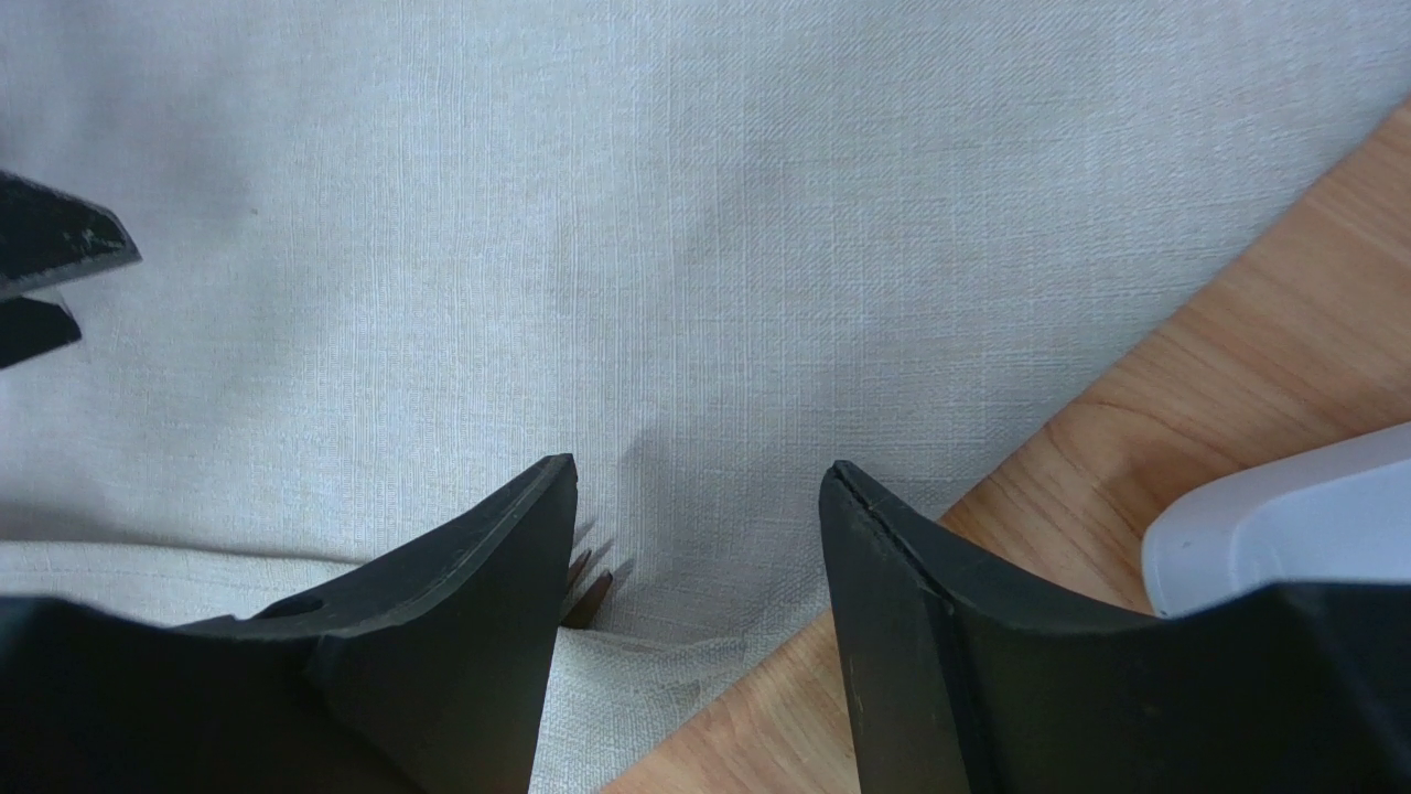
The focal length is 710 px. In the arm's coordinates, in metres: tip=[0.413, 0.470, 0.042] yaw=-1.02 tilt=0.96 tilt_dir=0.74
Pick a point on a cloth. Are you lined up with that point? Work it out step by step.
Cloth: at (732, 240)
Where the gripper would land if lowered straight down: (712, 472)
Error right in the picture ≈ 0.006 m
Error up in the picture ≈ 0.052 m
Picture right, in the arm's axes = (cos(yaw), sin(yaw)) = (cos(-1.02), sin(-1.02)) = (0.523, -0.852)
Picture up, in the arm's axes = (-sin(yaw), cos(yaw)) = (0.852, 0.523)
Move = error right · picture right + error up · picture up = 0.006 · (0.523, -0.852) + 0.052 · (0.852, 0.523) = (0.047, 0.022) m
New position = tip + move = (0.413, 0.470) + (0.047, 0.022) = (0.460, 0.492) m
Distance to move = √(0.047² + 0.022²) = 0.052 m
Lined up (within 0.02 m)? 0.052 ≥ 0.02, so no
